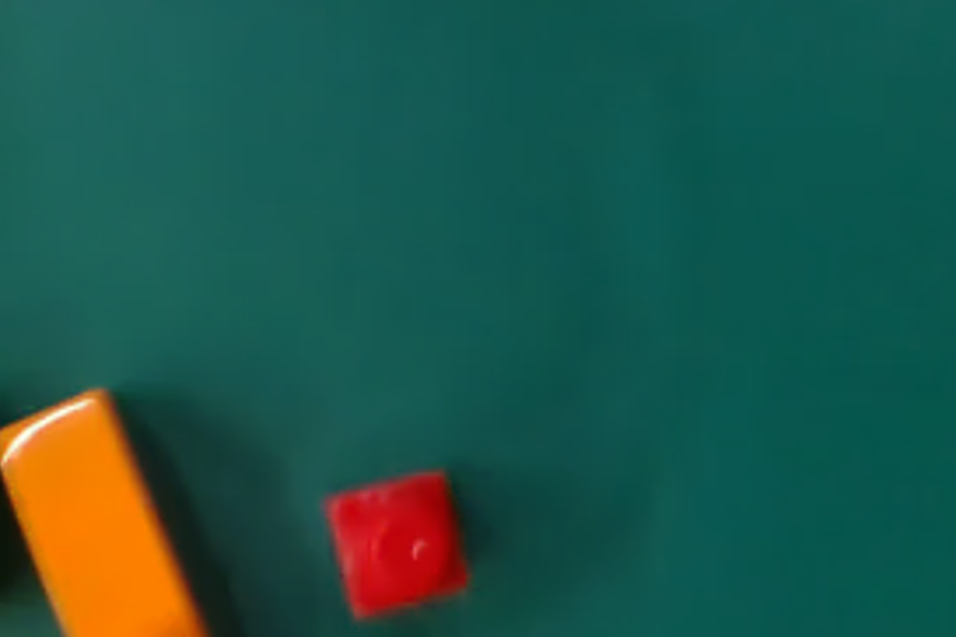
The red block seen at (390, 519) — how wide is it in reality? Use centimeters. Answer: roughly 3.2 cm
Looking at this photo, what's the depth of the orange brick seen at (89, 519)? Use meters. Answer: Somewhere near 0.397 m.
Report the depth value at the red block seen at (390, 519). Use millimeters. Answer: Maybe 402 mm.
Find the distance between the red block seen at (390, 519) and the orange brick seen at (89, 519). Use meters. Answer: That's roughly 0.076 m.
